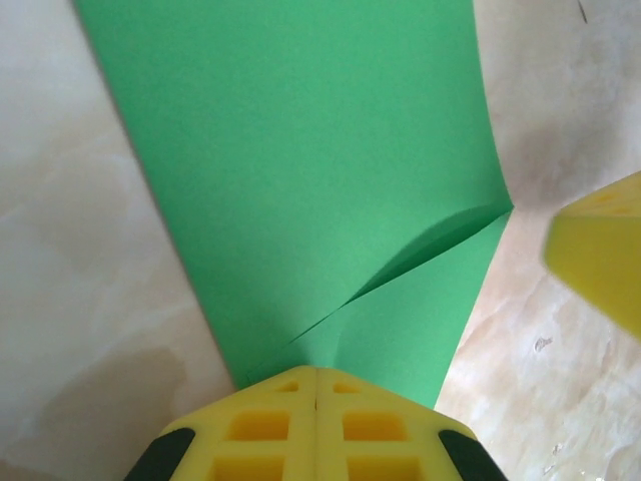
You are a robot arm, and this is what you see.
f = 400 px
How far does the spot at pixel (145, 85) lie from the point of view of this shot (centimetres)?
6.6
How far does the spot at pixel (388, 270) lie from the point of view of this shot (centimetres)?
10.5
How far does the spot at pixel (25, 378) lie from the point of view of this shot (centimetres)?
6.4
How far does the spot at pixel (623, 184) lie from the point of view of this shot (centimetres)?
10.1
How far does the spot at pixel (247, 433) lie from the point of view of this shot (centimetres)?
7.3
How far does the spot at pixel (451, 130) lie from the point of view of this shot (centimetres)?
10.9
